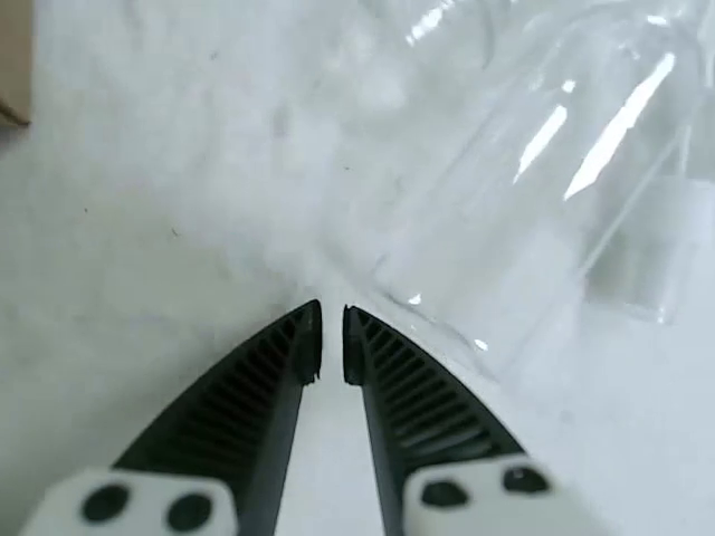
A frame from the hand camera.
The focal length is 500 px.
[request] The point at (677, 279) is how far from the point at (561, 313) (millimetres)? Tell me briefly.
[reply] They're about 47 mm apart.
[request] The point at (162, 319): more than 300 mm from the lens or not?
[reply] no
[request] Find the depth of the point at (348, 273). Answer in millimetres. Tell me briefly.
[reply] Estimated at 142 mm.
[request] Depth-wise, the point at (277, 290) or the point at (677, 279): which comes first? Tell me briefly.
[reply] The point at (277, 290) is closest.
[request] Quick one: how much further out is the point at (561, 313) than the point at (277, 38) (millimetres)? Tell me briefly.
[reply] Close to 29 mm.
